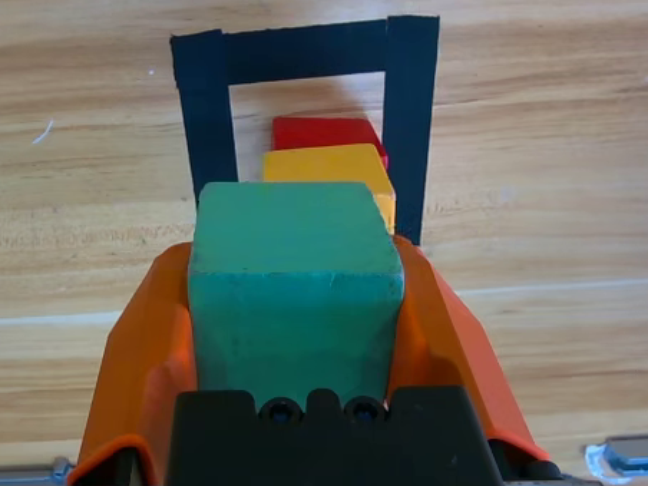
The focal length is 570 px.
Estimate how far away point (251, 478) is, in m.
0.067
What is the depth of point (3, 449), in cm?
33.4
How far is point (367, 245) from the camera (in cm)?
11.3
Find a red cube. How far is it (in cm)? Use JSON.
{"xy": [294, 131], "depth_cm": 22.1}
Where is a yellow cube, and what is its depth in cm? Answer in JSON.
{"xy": [344, 162], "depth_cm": 18.3}
